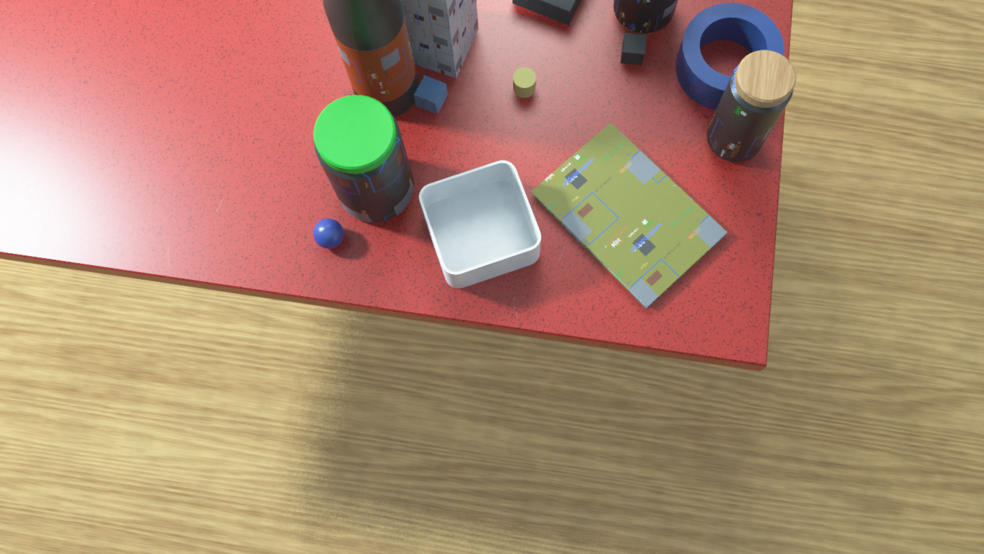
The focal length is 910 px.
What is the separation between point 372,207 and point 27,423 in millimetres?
1138

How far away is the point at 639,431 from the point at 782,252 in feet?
1.519

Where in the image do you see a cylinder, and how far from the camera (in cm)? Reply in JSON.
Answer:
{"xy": [524, 82], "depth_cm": 104.9}

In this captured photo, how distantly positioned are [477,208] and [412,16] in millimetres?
221

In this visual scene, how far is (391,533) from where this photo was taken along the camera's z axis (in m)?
1.665

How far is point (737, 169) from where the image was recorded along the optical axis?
3.400 feet

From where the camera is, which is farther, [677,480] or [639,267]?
[677,480]

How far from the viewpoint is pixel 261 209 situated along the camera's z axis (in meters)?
1.038

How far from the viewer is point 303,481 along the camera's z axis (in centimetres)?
169.7

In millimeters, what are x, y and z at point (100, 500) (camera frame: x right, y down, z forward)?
(-733, 418, 1697)

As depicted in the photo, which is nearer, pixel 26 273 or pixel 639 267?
pixel 639 267

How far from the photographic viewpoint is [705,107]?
1060mm

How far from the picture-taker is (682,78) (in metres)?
1.053

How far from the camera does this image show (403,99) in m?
1.041

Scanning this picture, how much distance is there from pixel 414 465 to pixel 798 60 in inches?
45.66

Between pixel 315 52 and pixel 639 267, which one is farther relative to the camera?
pixel 315 52

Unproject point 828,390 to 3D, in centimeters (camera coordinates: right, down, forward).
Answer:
(63.8, 21.5, 172.0)

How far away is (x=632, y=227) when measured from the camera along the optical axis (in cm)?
100.9

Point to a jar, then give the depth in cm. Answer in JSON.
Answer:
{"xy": [751, 105], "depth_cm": 91.6}
